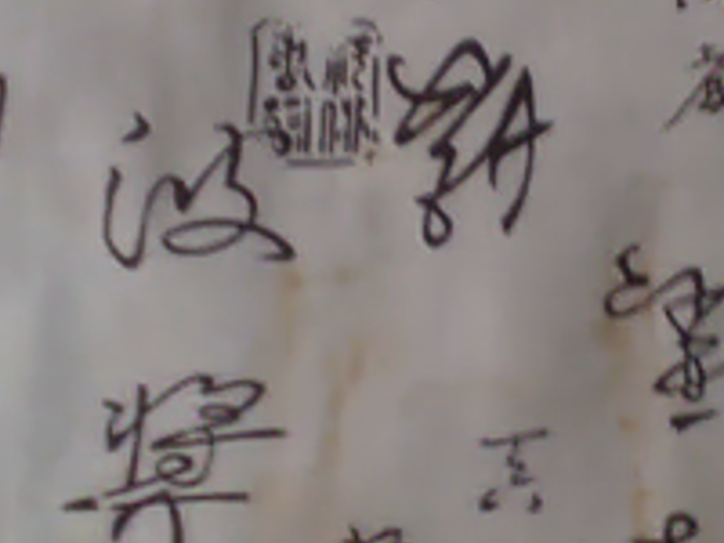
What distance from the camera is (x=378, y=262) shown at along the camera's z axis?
0.339 metres

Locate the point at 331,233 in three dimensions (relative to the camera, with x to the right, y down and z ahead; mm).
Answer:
(-6, -8, 342)

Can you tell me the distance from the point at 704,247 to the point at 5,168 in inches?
5.76

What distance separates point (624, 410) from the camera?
0.330m

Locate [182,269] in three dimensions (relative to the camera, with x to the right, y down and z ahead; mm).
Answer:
(-37, 0, 345)

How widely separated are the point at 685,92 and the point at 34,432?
0.497 ft

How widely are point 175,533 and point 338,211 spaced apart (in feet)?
0.242

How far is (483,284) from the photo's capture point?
33.6 cm

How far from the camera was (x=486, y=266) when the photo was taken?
336mm

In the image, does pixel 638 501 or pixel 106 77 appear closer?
pixel 638 501

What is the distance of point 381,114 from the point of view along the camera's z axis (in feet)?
1.124

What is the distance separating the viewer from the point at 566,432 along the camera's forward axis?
1.085 feet

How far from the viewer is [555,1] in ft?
1.114

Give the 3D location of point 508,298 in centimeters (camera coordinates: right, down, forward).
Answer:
(3.0, 0.6, 33.5)

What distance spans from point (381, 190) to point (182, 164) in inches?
1.65

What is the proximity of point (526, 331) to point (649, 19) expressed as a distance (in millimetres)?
70

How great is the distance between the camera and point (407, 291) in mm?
338

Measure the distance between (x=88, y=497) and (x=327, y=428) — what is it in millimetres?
51

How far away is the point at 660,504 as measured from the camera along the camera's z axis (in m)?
0.326
